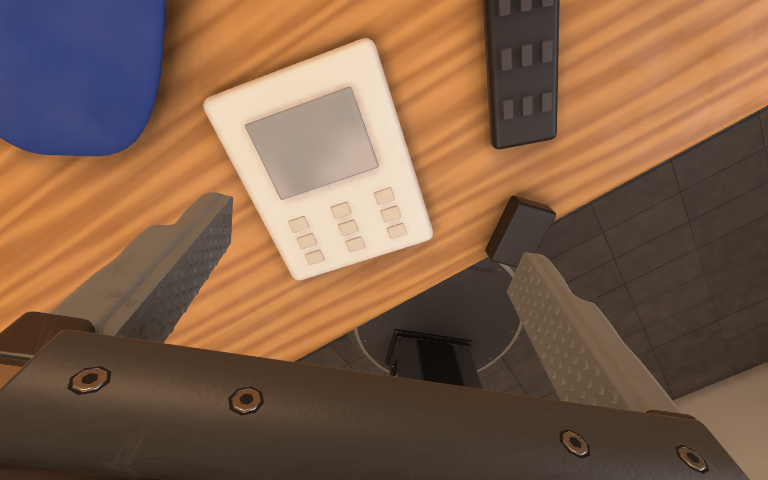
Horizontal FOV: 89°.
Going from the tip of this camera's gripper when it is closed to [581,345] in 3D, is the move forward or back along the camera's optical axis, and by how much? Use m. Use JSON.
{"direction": "back", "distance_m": 0.043}

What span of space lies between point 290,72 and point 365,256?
0.188 metres

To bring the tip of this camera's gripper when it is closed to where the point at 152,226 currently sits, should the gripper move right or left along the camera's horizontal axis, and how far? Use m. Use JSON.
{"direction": "left", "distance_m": 0.064}

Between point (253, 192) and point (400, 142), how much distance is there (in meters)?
0.147

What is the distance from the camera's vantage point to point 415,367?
99.8 cm

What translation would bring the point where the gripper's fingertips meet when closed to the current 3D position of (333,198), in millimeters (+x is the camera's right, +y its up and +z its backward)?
(-47, 43, -230)

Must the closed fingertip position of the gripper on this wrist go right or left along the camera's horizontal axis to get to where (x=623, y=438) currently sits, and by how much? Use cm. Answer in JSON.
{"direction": "right", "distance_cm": 4.1}

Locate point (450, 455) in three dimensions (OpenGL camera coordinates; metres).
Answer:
(0.009, -0.030, -0.055)

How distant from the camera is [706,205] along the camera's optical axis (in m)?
1.248

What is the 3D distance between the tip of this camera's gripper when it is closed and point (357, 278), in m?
0.298

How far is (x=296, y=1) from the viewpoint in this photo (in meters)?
0.323

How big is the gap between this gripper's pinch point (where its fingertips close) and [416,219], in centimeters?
24.8

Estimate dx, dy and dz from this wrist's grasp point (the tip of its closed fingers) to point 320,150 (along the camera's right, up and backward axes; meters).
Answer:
(-0.056, 0.084, -0.205)

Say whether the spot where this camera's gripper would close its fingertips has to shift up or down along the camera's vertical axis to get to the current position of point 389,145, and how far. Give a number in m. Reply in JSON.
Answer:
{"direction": "up", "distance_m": 0.089}

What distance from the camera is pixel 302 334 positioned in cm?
48.0

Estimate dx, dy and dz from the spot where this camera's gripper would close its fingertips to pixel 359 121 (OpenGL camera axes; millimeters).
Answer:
(-20, 107, -194)

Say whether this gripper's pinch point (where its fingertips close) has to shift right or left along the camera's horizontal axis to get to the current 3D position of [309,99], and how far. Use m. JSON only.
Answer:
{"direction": "left", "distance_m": 0.063}

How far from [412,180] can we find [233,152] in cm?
16.7

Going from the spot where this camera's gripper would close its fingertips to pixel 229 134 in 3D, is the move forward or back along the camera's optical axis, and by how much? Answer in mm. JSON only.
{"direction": "forward", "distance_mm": 199}

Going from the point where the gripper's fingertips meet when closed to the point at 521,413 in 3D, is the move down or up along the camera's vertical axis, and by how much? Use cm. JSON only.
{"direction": "down", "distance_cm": 2.6}
